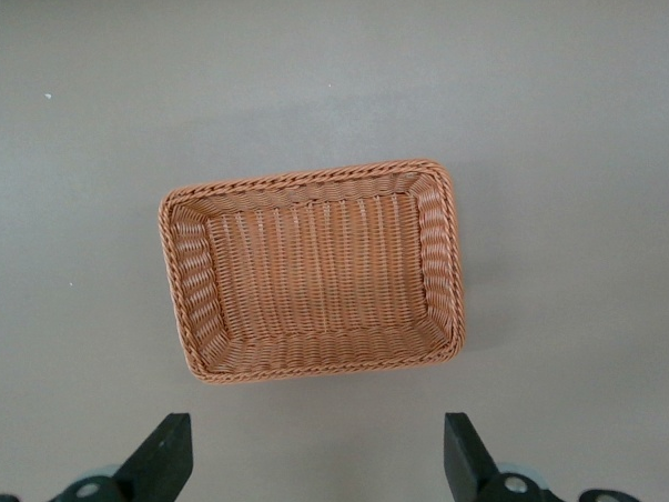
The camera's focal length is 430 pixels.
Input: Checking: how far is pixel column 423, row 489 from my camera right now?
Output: 59.8 centimetres
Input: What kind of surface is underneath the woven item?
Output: A plain grey surface
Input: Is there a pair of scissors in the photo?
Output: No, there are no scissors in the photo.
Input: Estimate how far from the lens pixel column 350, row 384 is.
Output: 58.3 centimetres
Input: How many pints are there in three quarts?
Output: There are six pints in three quarts.
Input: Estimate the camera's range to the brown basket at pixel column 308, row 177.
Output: 49.4 centimetres
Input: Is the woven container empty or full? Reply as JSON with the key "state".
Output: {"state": "empty"}
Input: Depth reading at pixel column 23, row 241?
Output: 58.3 centimetres
